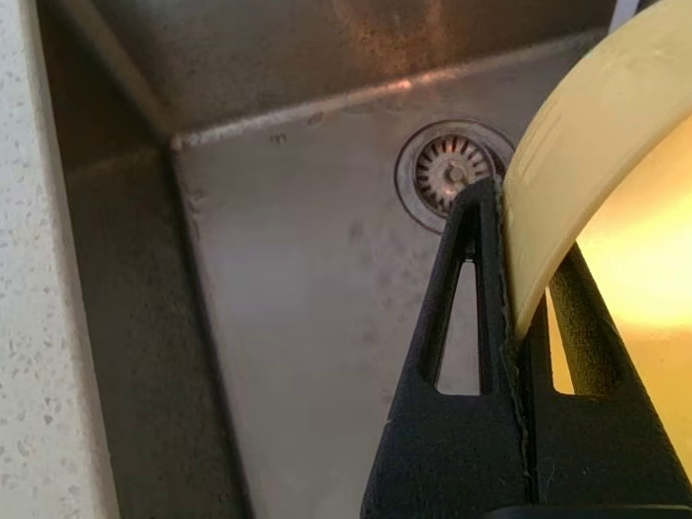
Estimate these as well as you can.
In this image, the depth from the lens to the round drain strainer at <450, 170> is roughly 0.55 metres.
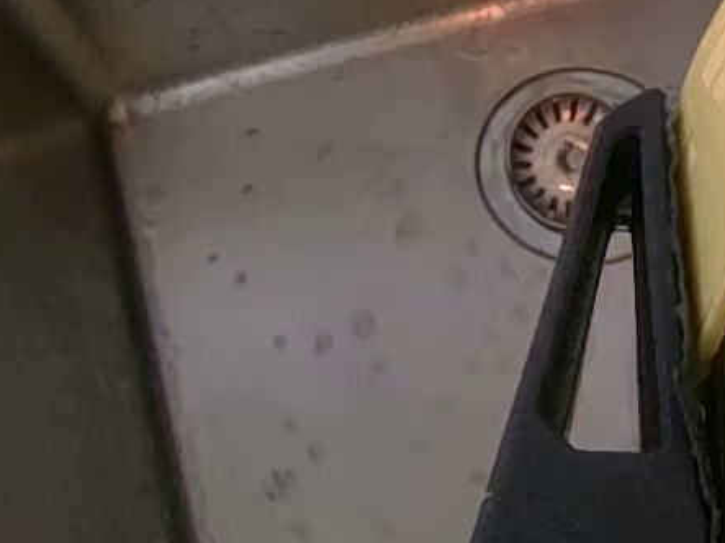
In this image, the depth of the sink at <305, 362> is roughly 0.54 metres.
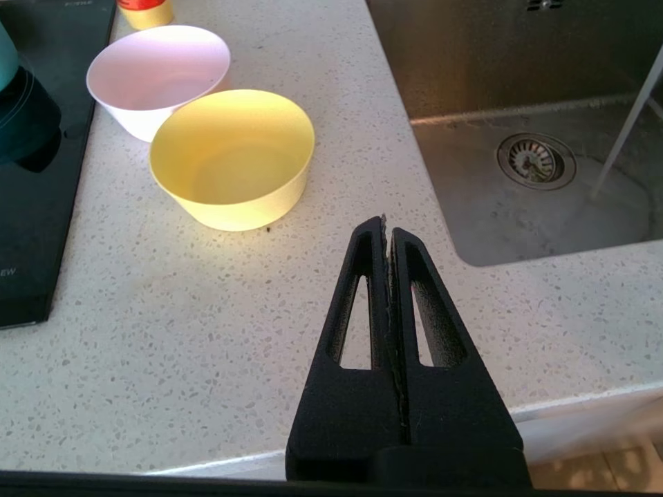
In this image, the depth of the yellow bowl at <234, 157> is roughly 0.38 metres.
